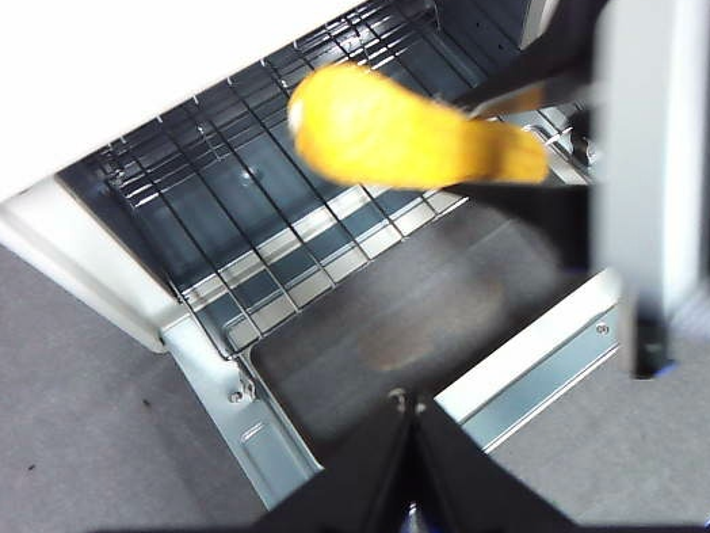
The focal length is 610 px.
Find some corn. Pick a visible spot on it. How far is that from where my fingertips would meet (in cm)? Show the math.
Where the fingertips would meet: at (416, 432), depth: about 12.3 cm
Corn: at (363, 130), depth: about 18.6 cm
Forward = object depth - fingertip depth = 18.6 - 12.3 = 6.3 cm
Right of the fingertips: about -1.5 cm
Down from the fingertips: about -7.6 cm
Straight-line distance = sqrt(forward^2 + right^2 + down^2) = sqrt(6.3^2 + (-1.5)^2 + (-7.6)^2) = 10.0 cm
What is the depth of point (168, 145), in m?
0.413
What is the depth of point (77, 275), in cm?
25.8
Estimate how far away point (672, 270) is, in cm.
14.3
